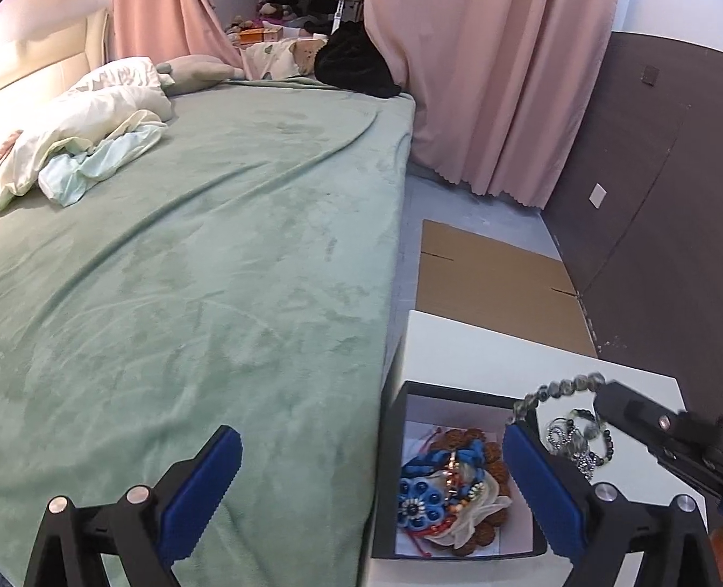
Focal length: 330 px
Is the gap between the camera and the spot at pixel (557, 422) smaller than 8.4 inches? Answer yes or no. no
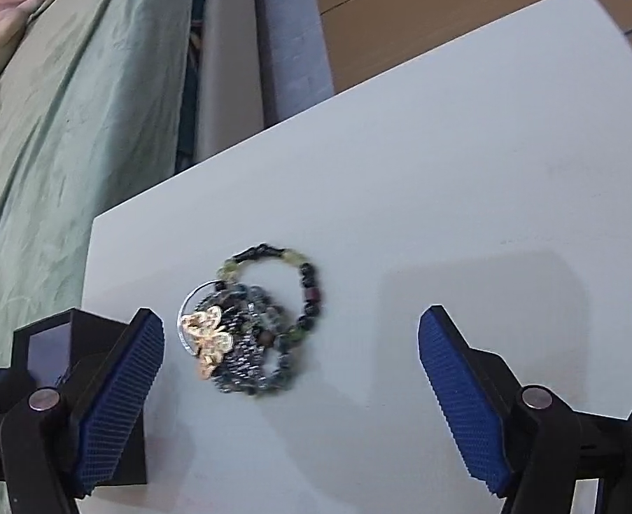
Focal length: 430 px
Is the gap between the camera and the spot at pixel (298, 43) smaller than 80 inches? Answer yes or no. yes
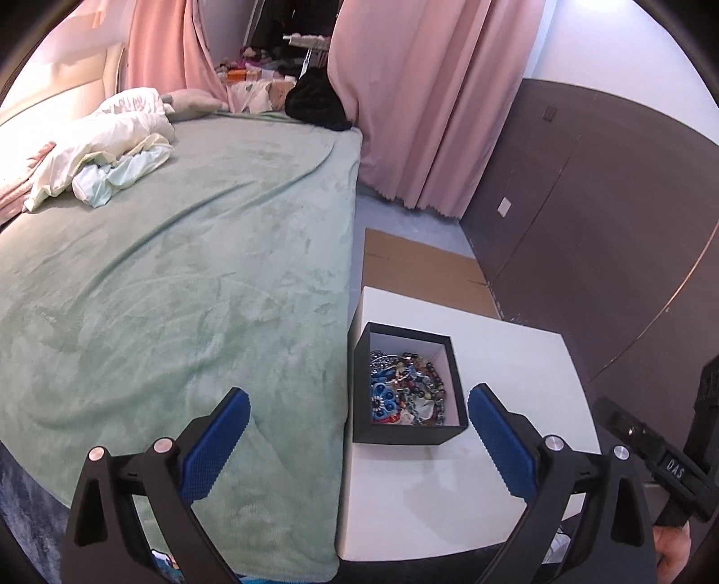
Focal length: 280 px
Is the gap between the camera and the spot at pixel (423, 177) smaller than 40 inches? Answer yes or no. no
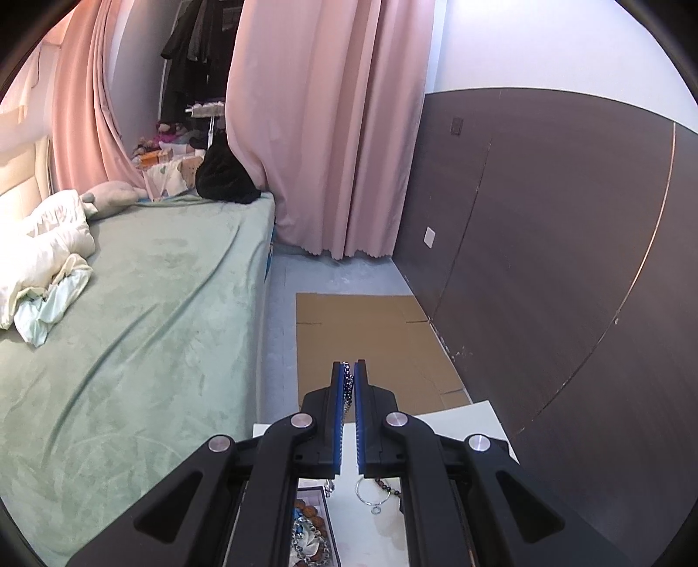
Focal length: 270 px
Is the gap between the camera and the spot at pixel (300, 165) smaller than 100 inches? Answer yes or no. yes
